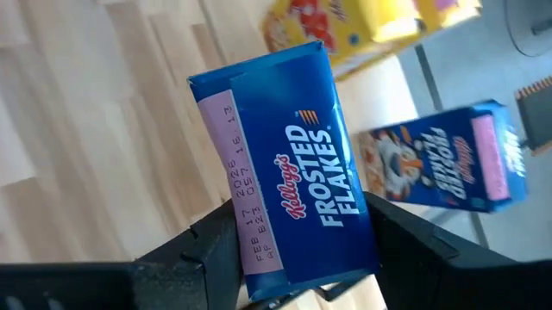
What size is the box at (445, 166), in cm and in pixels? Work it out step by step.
Actual size ≈ 12.9 cm
Endpoints: (368, 186), (519, 149)
Size in the image = √((519 - 368)² + (186 - 149)²) = 155 px
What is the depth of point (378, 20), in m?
0.15
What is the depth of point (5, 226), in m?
0.30
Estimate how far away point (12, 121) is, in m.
0.30
